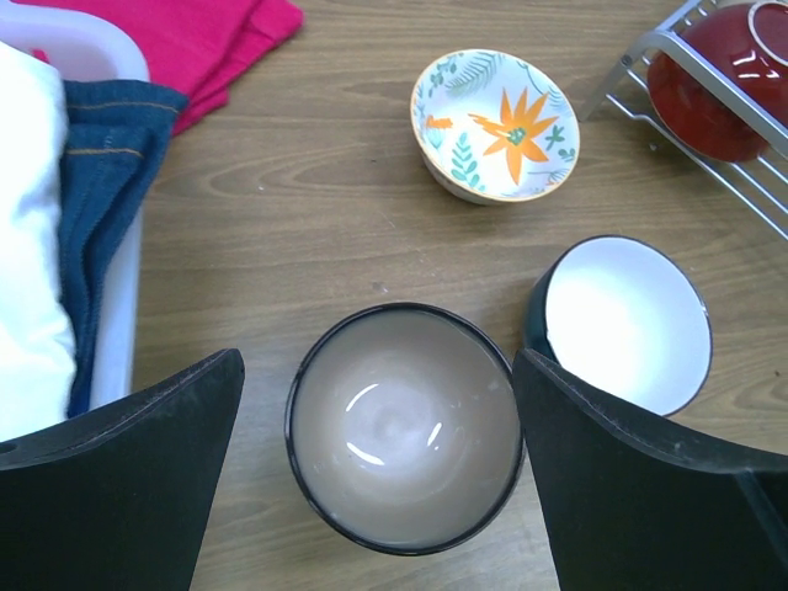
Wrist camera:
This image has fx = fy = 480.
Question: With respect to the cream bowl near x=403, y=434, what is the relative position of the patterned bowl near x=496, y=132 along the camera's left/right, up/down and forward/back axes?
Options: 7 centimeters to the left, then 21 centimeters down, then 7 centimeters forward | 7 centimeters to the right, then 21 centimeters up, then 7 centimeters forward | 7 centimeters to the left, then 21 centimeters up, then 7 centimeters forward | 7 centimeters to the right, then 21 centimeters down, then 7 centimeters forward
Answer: 7 centimeters to the right, then 21 centimeters up, then 7 centimeters forward

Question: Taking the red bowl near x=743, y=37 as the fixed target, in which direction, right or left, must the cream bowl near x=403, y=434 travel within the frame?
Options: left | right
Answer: right

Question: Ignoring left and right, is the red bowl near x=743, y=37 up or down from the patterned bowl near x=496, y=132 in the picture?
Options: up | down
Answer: up

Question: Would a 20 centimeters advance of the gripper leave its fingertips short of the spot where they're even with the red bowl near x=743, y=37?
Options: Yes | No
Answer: Yes

